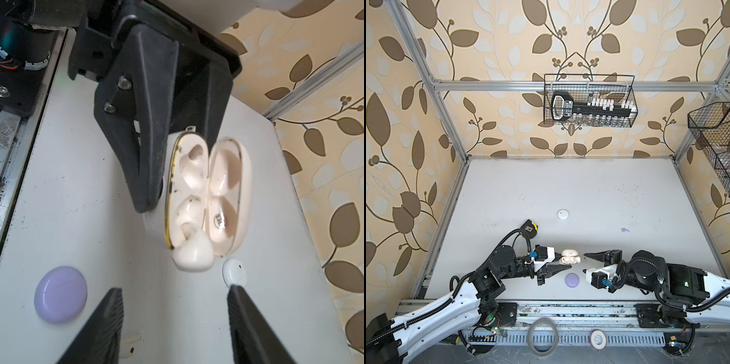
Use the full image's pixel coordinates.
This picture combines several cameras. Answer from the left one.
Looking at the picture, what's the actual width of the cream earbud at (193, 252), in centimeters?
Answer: 1.8 cm.
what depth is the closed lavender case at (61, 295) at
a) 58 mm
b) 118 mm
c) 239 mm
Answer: c) 239 mm
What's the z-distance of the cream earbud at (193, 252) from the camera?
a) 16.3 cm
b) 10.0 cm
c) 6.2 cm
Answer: b) 10.0 cm
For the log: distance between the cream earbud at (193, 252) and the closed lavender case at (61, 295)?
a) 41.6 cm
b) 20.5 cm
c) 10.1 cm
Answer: b) 20.5 cm
